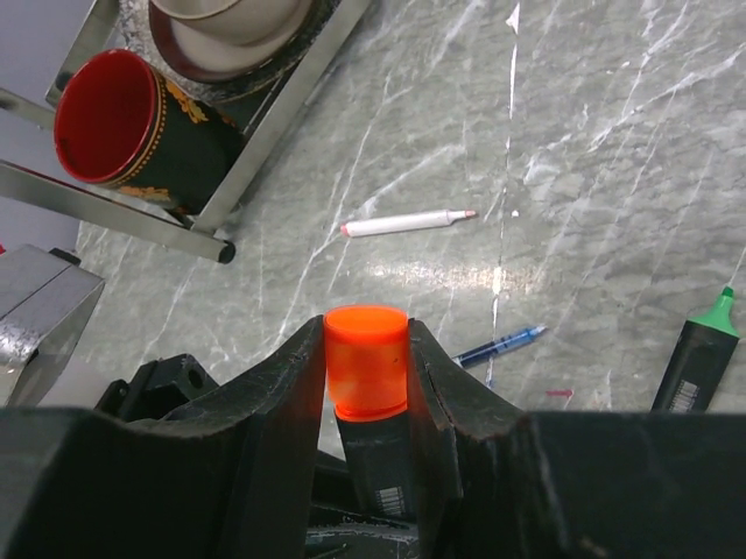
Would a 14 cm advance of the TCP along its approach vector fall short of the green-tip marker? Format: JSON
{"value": false}
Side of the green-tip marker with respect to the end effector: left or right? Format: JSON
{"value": "right"}
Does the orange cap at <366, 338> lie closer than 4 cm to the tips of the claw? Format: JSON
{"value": true}
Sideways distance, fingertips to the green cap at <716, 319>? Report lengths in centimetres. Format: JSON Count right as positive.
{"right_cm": 20.2}
